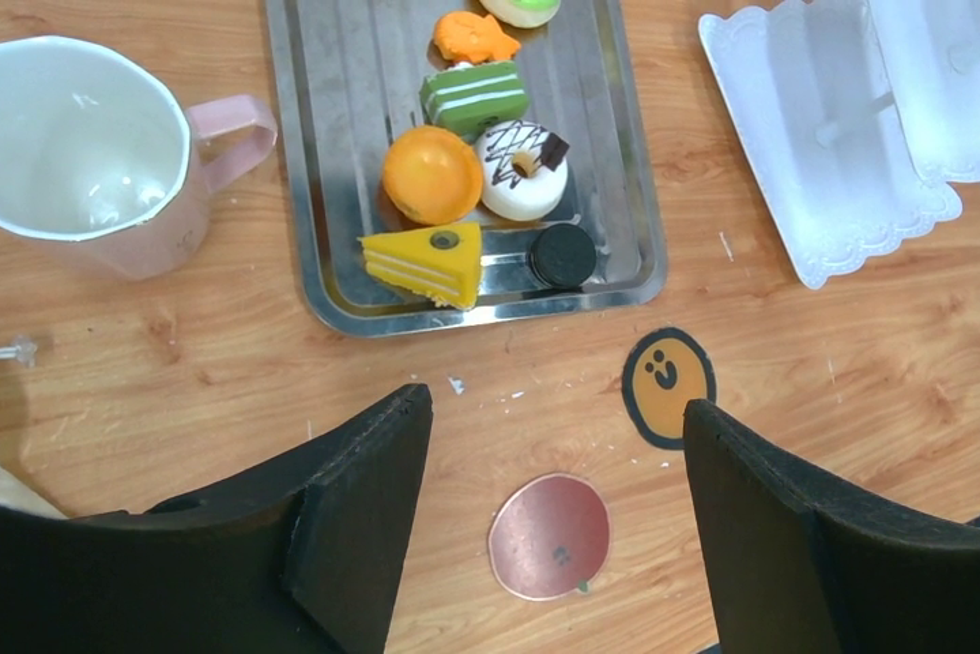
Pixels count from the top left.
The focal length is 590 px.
I need to line up with the pink mug located at (94, 136). How far sideways?
[A] 9 inches right
[B] 9 inches left
[B] 9 inches left

How far to go forward till I'm level with the pink mug located at (94, 136)?
[A] 15 inches
[B] 1 inch
[C] 7 inches
[D] 3 inches
[C] 7 inches

